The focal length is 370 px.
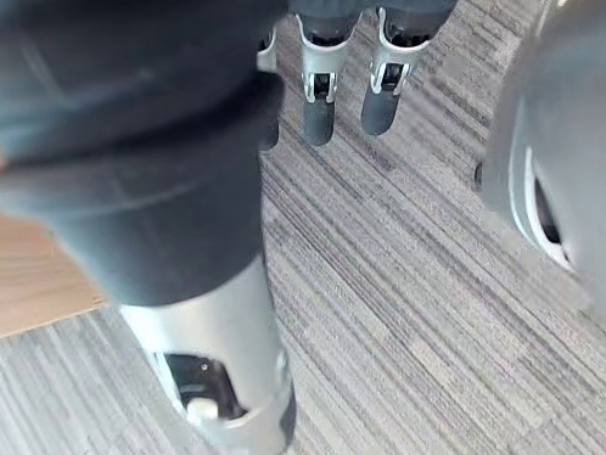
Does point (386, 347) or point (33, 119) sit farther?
point (386, 347)

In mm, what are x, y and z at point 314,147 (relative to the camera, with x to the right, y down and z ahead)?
(20, -143, 663)

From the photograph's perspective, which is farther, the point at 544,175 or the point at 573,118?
the point at 544,175

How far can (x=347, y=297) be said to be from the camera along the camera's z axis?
2.156 ft

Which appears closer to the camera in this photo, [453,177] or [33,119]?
[33,119]

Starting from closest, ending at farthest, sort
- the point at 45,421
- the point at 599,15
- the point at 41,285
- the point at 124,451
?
the point at 599,15, the point at 41,285, the point at 124,451, the point at 45,421

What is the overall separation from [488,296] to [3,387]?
1557 millimetres

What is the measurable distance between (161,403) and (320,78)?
93.7 cm

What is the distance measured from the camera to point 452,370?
1.941 ft

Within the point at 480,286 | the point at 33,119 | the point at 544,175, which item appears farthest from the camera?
the point at 480,286

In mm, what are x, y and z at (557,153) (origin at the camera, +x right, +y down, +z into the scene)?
(82, -24, 125)

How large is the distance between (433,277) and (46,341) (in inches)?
44.89

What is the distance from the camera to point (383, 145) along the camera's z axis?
0.609 meters

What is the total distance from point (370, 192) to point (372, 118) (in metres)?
0.438

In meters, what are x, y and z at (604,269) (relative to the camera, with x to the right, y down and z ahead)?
(0.100, 0.014, 0.129)

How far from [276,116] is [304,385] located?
28.62 inches

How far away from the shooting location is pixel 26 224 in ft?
2.318

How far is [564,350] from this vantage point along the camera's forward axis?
52.8 cm

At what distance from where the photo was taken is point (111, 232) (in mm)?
42

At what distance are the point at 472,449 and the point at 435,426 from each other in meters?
0.058

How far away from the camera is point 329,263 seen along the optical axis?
66.8 centimetres

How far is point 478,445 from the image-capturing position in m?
0.583

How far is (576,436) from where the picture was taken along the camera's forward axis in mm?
528
